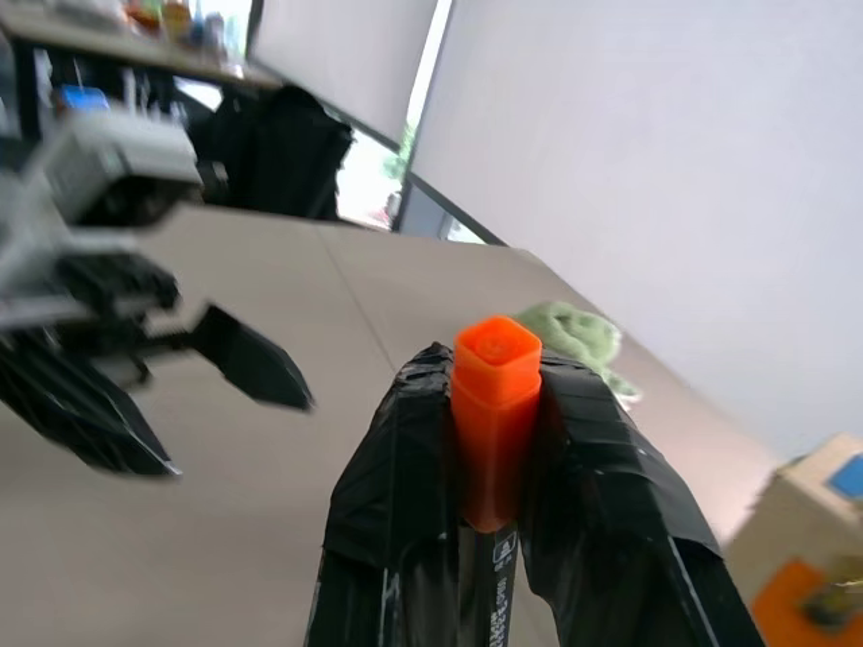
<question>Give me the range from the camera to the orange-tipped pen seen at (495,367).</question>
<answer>About 69 millimeters.</answer>
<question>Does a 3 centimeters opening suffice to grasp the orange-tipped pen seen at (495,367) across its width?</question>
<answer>yes</answer>
